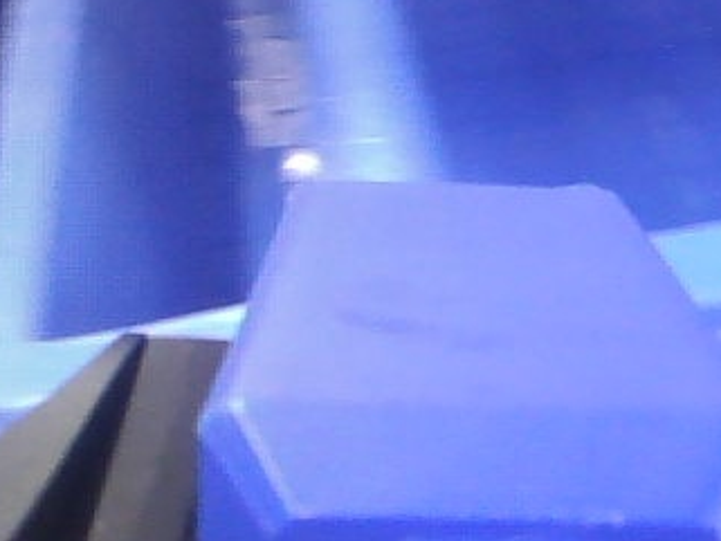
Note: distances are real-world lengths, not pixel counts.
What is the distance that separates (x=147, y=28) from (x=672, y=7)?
30.0cm

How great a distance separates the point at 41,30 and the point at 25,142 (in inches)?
2.12

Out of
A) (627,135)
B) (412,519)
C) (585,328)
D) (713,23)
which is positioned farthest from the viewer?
(713,23)

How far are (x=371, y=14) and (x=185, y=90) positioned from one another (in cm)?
15.0

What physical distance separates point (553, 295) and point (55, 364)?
0.589 ft

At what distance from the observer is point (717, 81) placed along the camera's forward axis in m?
0.552

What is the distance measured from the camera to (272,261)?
0.108m

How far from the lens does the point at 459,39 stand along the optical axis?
0.603 metres

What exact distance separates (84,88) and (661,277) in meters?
0.271

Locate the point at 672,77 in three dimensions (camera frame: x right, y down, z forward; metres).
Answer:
(0.162, -0.100, 0.560)

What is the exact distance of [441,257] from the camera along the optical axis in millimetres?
109

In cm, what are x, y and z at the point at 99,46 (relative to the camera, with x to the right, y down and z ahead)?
(-8.7, -7.6, 37.6)

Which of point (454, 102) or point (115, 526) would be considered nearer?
point (115, 526)

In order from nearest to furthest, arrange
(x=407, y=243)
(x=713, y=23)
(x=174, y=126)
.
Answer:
1. (x=407, y=243)
2. (x=174, y=126)
3. (x=713, y=23)

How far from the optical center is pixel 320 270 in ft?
0.341

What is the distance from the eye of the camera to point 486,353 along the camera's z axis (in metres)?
0.088

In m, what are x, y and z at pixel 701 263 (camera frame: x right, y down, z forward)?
(0.080, -0.001, 0.255)

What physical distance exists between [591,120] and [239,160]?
17.7 centimetres

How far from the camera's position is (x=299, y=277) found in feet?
0.335

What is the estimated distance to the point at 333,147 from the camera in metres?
0.549

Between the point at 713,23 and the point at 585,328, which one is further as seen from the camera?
the point at 713,23

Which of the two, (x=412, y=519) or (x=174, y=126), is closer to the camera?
(x=412, y=519)

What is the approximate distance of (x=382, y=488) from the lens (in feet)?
0.239
